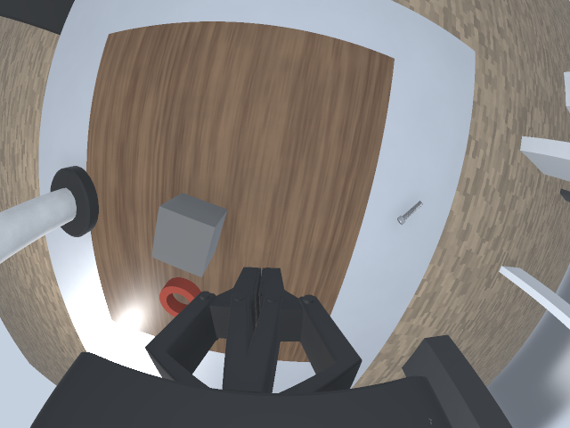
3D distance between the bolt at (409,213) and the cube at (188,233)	21.9 cm.
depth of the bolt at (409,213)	21.9 cm.
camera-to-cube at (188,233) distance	16.9 cm.
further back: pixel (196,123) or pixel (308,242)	Pixel (308,242).
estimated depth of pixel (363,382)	129.6 cm.
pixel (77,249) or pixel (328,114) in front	Pixel (328,114).
